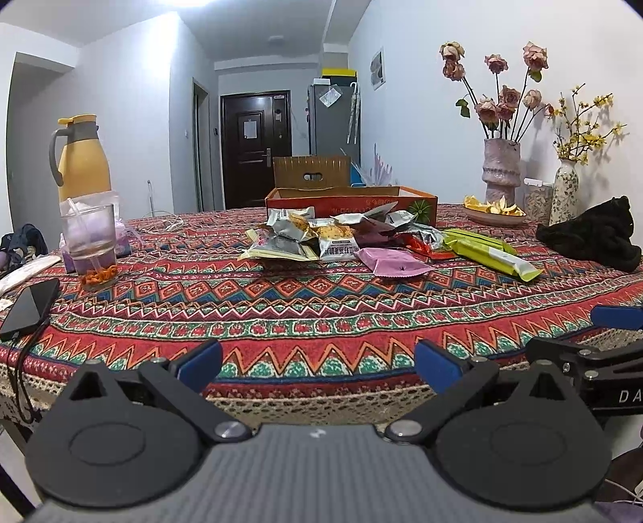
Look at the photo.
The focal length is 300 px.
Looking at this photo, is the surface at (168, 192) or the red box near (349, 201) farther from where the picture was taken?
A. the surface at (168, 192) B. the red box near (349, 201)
A
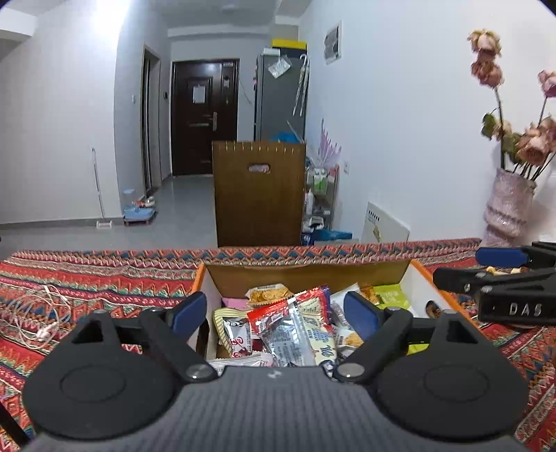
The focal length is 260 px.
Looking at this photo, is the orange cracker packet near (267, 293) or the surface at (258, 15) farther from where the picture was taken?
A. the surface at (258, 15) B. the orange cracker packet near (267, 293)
A
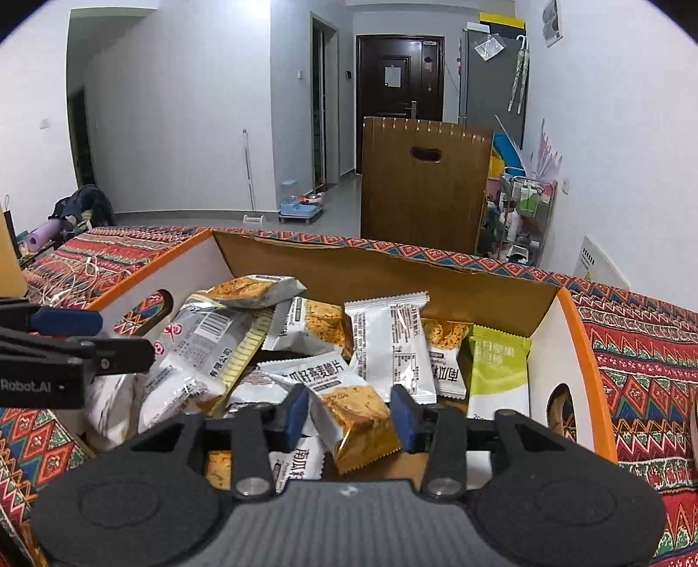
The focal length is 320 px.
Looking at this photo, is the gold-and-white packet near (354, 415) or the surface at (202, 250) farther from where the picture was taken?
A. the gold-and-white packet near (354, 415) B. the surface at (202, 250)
B
